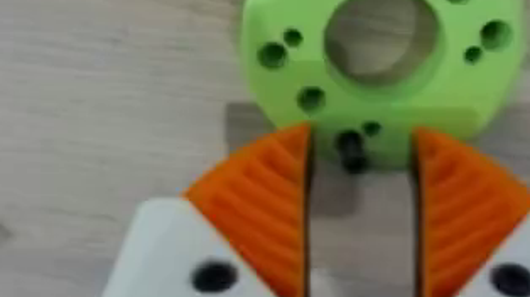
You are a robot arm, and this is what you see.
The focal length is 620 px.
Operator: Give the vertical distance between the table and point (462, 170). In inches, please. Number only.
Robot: 2.9
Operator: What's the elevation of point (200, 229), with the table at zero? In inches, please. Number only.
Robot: 3.7
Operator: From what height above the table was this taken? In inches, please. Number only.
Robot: 8.0
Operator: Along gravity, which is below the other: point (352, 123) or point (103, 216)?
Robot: point (103, 216)
